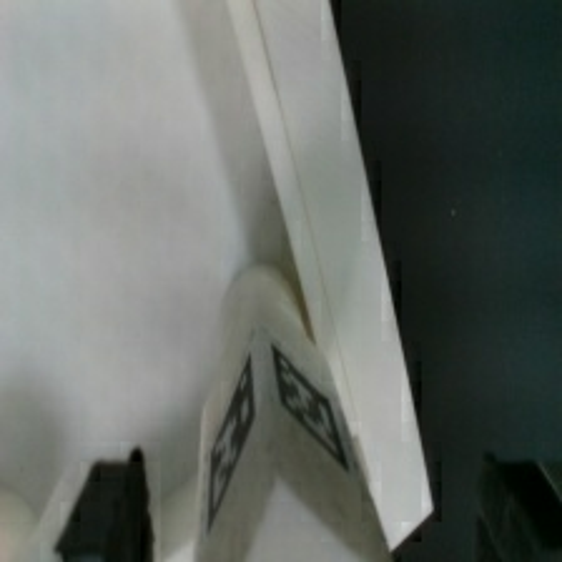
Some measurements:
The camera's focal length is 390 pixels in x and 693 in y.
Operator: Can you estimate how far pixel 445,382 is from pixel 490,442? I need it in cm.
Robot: It's about 3.2 cm.
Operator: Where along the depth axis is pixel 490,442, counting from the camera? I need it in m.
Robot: It's roughly 0.189 m from the lens.
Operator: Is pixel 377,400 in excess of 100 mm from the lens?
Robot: Yep
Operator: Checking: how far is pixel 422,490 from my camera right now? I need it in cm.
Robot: I'd say 15.4 cm.
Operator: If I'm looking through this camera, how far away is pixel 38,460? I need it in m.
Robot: It's about 0.156 m away.
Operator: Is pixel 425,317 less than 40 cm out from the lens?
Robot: Yep
